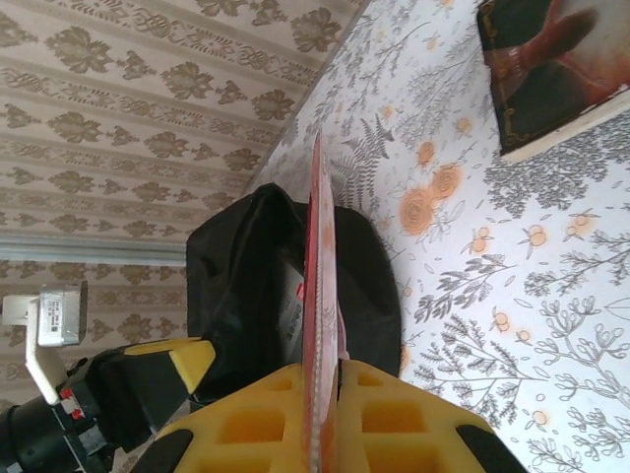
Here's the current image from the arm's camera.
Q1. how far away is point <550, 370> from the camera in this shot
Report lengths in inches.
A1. Somewhere near 10.1 in.

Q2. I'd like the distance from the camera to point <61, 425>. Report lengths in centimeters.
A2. Around 23.5 cm.

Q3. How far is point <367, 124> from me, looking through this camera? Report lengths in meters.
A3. Maybe 0.448 m.

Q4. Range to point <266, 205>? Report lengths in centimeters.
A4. About 45.0 cm.

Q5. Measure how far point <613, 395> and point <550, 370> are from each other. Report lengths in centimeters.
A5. The distance is about 3.6 cm.

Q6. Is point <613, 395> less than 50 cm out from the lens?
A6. yes

